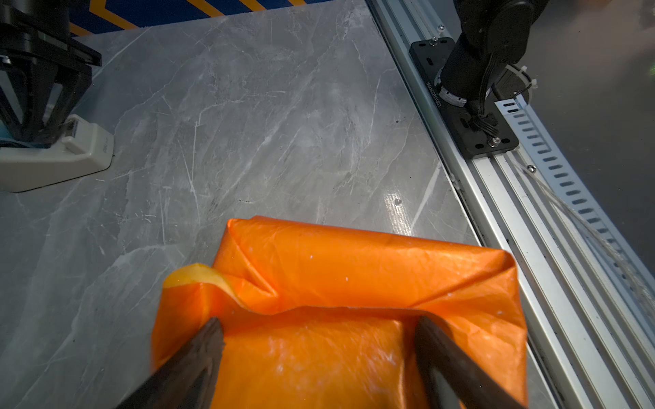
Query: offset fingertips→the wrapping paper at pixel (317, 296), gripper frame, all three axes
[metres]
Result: 0.002 m left, 0.004 m up, 0.013 m forward
